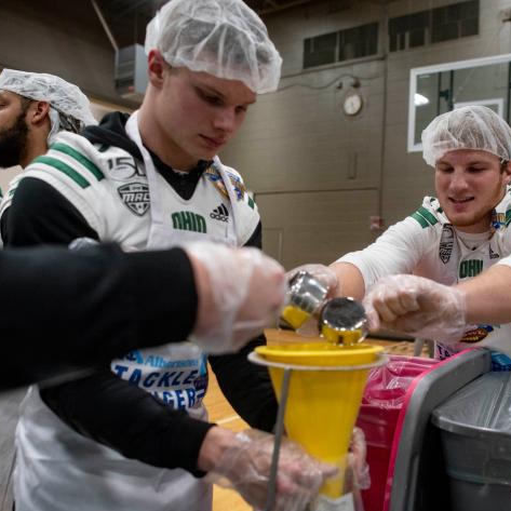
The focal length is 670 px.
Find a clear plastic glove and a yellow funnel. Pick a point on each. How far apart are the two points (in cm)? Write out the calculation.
Clear plastic glove: pixel (256, 472), depth ~ 132.5 cm
Yellow funnel: pixel (322, 399), depth ~ 127.8 cm
Offset across the image ~ 20.2 cm
Depth offset = 132.5 - 127.8 = 4.7 cm
Total distance = sqrt(offset across the image**2 + depth offset**2) = sqrt(20.2**2 + 4.7**2) = 20.7 cm
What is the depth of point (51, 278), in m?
0.906
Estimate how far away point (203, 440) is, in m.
1.370
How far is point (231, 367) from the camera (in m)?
1.758
